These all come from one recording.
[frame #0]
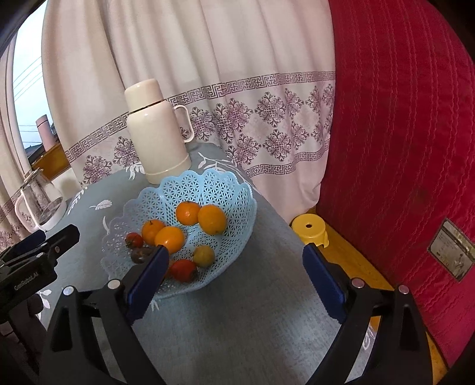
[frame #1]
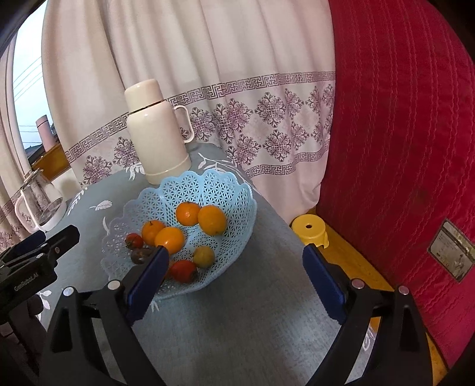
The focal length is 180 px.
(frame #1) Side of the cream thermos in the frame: left.
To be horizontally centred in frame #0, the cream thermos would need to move right.
